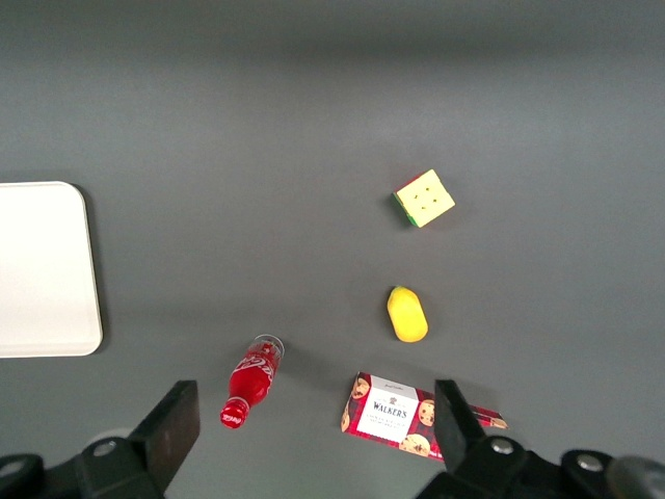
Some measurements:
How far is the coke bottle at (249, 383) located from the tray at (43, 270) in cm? 38.0
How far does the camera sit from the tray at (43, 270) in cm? 60.4
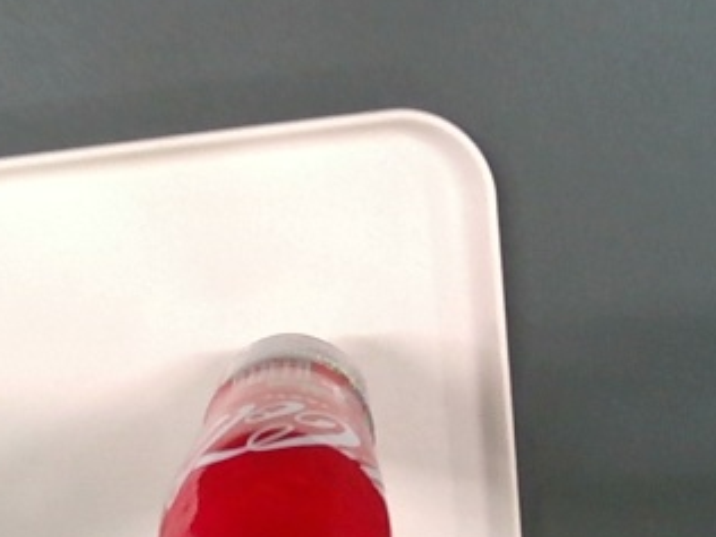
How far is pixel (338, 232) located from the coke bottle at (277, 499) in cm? 17.4
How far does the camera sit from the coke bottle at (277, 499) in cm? 17.6
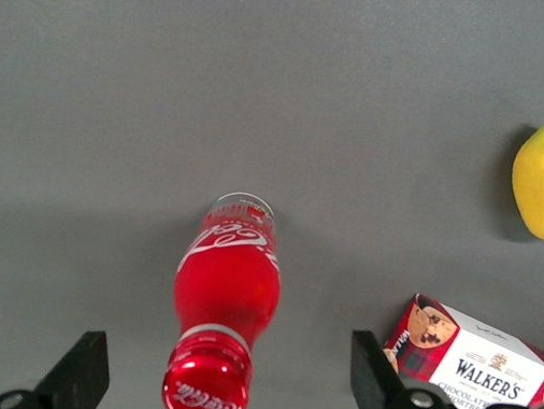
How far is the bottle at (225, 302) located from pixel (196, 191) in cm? 13.9
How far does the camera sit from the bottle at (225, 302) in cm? 17.6
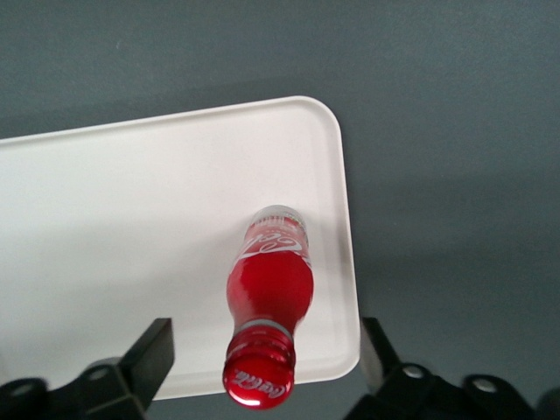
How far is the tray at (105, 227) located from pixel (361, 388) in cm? 29.8
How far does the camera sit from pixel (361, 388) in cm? 34.6
